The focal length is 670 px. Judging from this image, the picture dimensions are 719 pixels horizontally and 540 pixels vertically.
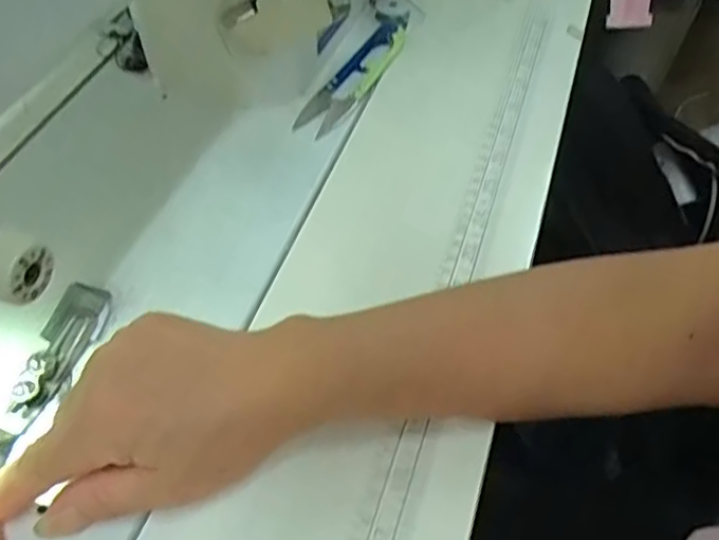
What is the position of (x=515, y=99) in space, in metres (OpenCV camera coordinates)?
(0.102, -0.111, 0.436)

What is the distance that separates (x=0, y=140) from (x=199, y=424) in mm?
262

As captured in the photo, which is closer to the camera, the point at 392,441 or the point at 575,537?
the point at 392,441

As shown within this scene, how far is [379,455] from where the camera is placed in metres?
0.279

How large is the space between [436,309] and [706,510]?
0.519 meters

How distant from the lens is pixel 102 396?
239mm

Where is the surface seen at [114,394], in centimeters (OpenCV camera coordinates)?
(-8.8, 4.5, 23.9)

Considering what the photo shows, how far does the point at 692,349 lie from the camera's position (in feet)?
0.860

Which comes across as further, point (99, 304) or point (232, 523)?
point (99, 304)

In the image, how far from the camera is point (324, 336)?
0.886ft

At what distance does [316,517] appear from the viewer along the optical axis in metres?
0.260

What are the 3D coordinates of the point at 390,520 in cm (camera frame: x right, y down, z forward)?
(1.2, 9.8, 26.2)

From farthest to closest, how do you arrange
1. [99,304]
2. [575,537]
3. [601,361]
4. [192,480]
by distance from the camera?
[575,537], [99,304], [601,361], [192,480]

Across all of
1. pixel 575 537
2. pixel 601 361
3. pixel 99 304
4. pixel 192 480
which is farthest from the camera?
pixel 575 537

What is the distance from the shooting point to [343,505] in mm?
265

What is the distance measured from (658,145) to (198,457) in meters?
0.466

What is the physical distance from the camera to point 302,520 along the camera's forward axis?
25.8 cm

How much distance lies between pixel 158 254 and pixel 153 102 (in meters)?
0.129

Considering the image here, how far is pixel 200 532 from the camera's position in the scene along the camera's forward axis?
25.1 cm

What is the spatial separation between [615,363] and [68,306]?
246 mm

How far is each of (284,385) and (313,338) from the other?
0.090ft

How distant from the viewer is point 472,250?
35.0cm
